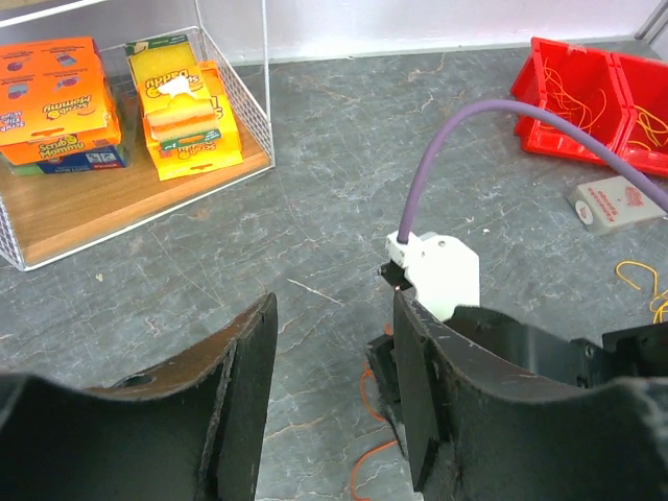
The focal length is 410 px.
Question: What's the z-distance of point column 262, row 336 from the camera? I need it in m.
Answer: Approx. 0.119 metres

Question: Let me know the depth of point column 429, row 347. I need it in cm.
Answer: Approx. 9.7 centimetres

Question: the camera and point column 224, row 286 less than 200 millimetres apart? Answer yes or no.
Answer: No

